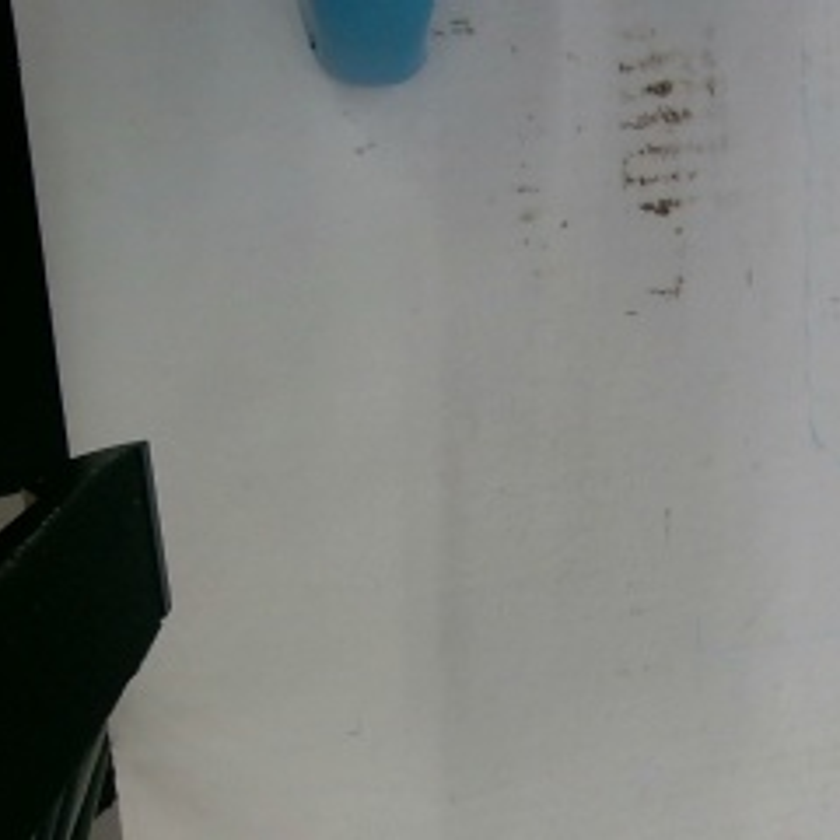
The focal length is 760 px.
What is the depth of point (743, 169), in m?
0.303
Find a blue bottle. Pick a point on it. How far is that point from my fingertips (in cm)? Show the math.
Where the fingertips would meet: at (500, 463), depth ≈ 11.2 cm
Blue bottle: at (372, 47), depth ≈ 24.2 cm
Forward = object depth - fingertip depth = 24.2 - 11.2 = 13.0 cm
Right of the fingertips ≈ -3.0 cm
Down from the fingertips ≈ -12.5 cm
Straight-line distance = sqrt(forward^2 + right^2 + down^2) = sqrt(13.0^2 + (-3.0)^2 + (-12.5)^2) = 18.3 cm
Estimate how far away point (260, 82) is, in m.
0.282
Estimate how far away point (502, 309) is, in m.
0.301
